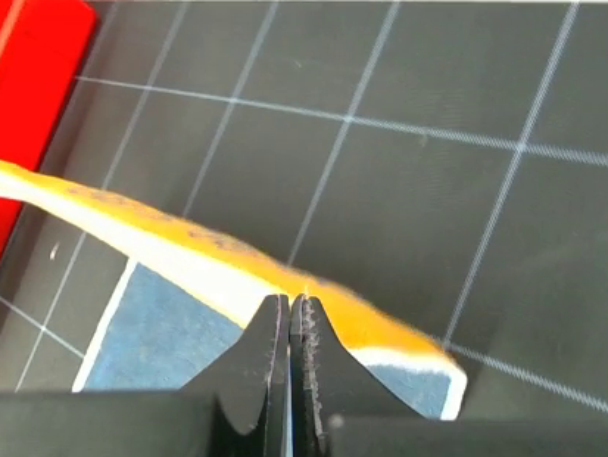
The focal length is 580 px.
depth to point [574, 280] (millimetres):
260
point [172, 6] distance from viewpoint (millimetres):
504
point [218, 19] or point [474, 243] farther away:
point [218, 19]
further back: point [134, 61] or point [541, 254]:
point [134, 61]
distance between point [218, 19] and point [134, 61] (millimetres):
95
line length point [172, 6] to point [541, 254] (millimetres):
383
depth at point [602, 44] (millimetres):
287
